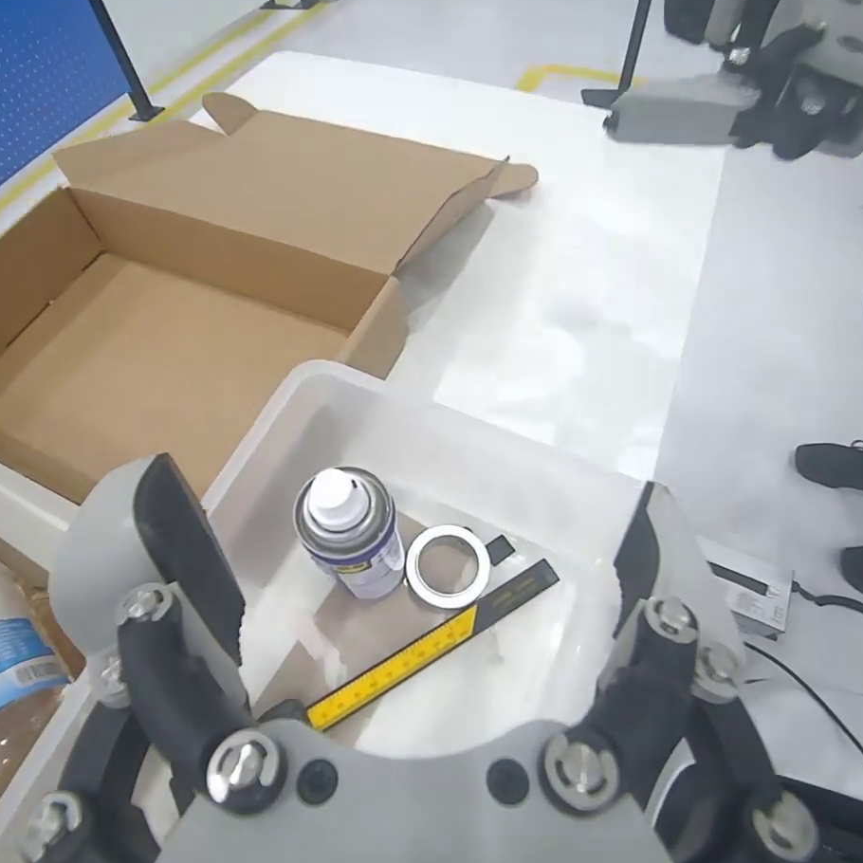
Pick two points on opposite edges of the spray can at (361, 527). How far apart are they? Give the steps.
Real size ≈ 4.1 cm
Edges: (315, 562), (394, 503)
Size in pixels = √((394 − 315)² + (562 − 503)²) = 99 px
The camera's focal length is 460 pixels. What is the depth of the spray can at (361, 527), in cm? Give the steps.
Distance = focal length × real size ÷ size in pixels = 460 × 4.1 ÷ 99 = 19.1 cm
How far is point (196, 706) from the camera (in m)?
0.071
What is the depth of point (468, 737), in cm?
23.8
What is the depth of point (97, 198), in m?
0.364
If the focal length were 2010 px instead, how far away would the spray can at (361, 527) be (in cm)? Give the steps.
Distance = focal length × real size ÷ size in pixels = 2010 × 4.1 ÷ 99 = 83.2 cm
